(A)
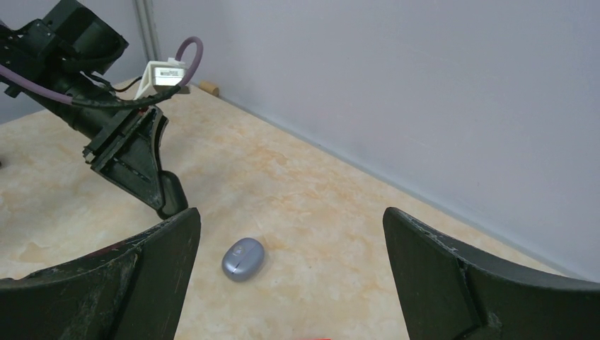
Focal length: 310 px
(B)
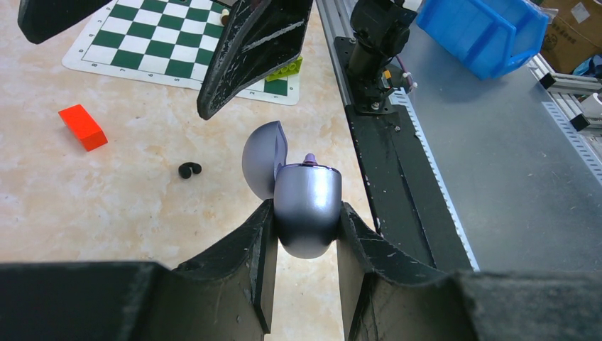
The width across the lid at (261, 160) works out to 0.7 in.
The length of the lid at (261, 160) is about 1.3 in.
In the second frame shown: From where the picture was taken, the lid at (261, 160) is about 4.9 in away.
